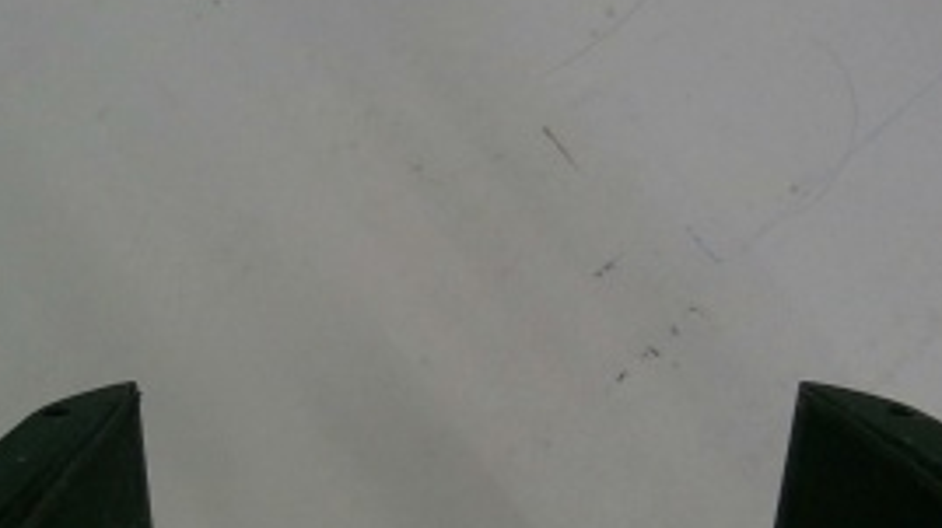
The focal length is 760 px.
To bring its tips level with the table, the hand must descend 105 millimeters.
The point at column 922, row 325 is 0 millimeters above the table.
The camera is 218 millimeters above the table.
